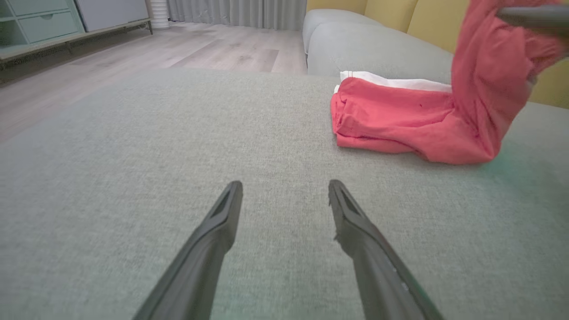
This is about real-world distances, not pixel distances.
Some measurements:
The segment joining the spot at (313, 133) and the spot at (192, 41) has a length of 251.4 cm.
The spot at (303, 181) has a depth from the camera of 18.0 cm.
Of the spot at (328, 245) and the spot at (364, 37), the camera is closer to the spot at (328, 245).
